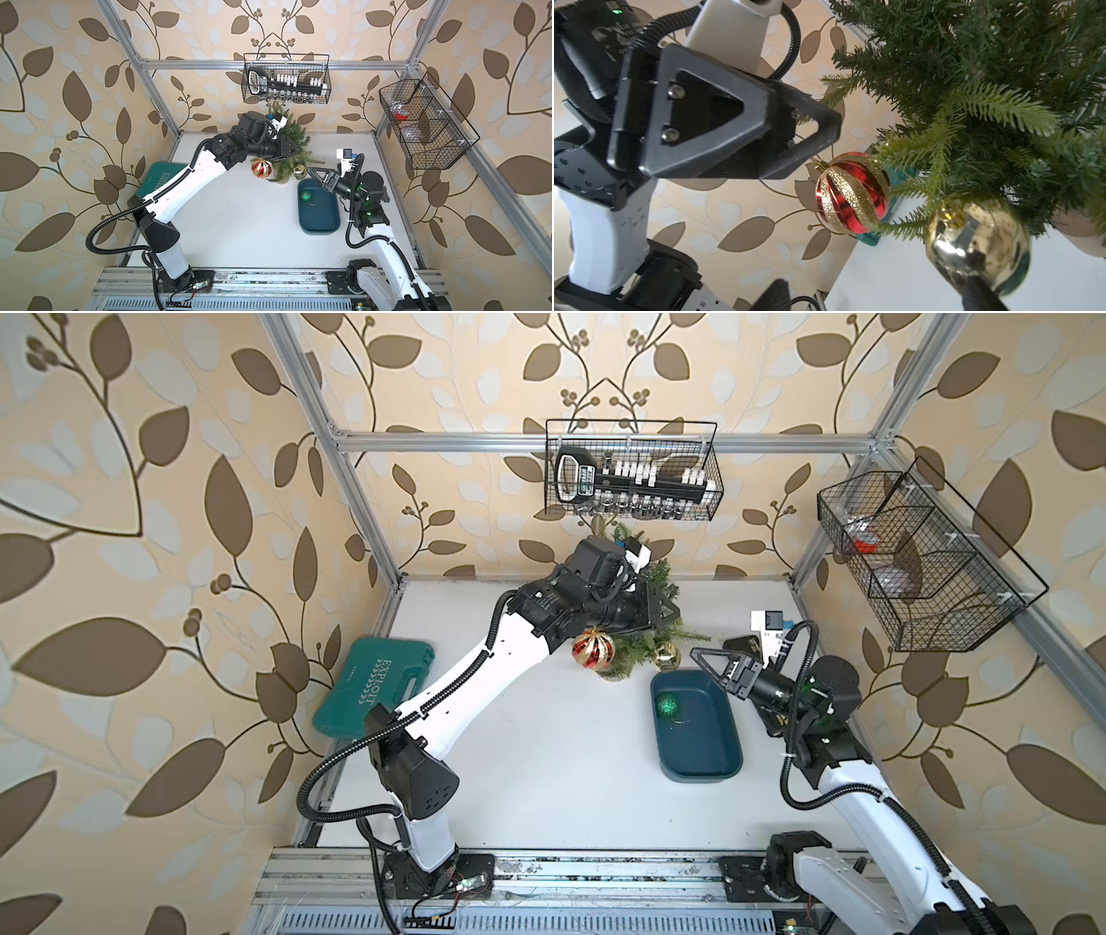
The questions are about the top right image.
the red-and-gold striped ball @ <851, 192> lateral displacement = left 17 mm
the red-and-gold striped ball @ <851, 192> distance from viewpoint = 230 mm
